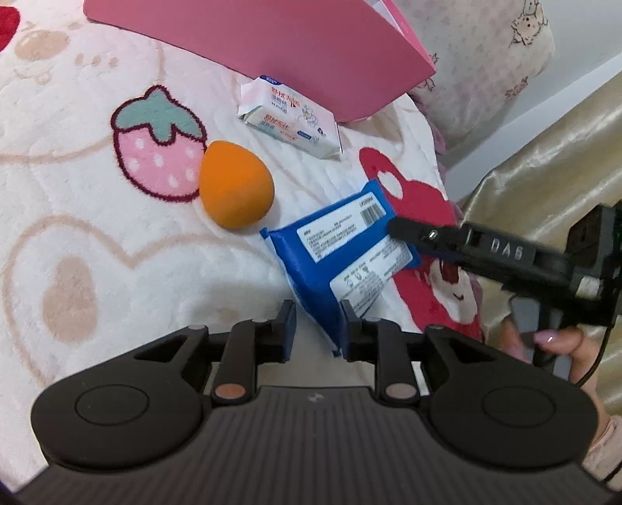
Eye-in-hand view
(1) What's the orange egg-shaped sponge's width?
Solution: Looks like 4.1 centimeters.
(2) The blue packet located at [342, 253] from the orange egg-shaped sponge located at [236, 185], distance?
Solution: Best guess: 7.8 centimeters.
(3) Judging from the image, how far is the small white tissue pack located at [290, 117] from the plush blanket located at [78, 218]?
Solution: I get 15.6 centimeters.
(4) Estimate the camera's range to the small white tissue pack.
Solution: That's 19.9 centimeters.
